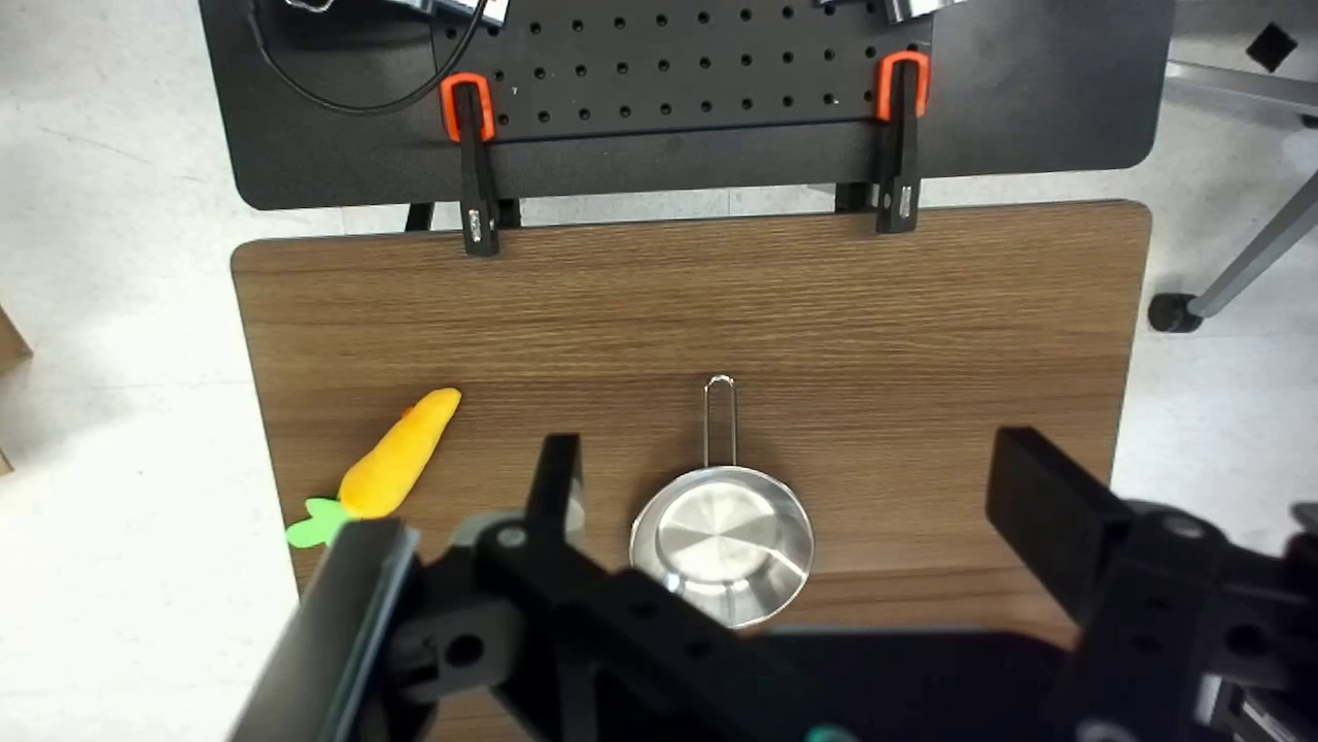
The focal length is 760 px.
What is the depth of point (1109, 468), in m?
0.576
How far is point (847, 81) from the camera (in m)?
0.452
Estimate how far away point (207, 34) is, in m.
0.464
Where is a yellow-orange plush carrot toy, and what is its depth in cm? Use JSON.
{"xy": [382, 477], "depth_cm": 50.2}
